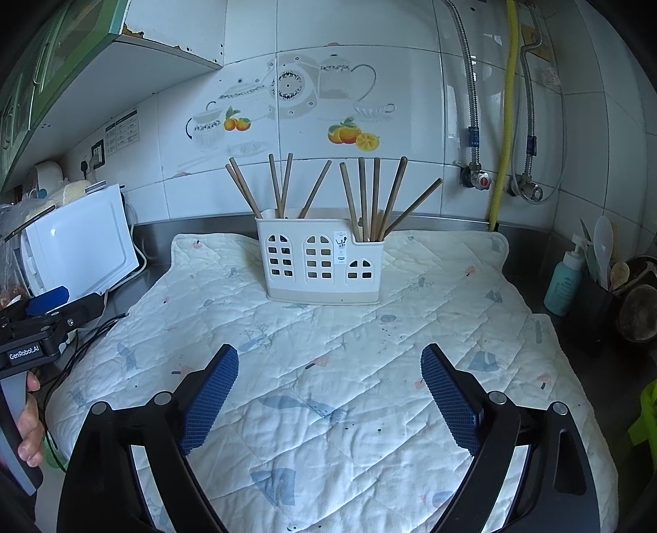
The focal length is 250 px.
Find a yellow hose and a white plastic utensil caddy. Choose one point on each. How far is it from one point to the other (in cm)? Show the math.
Yellow hose: at (509, 102), depth ≈ 28.6 cm
White plastic utensil caddy: at (313, 260), depth ≈ 37.9 cm
Gap in the image plane ≈ 46.5 cm
Depth gap = 37.9 - 28.6 = 9.3 cm
Total distance = √(gap in the image plane² + depth gap²) = √(46.5² + 9.3²) = 47.4 cm
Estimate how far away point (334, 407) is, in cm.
24.3
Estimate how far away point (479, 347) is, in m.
0.30
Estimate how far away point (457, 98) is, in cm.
35.4
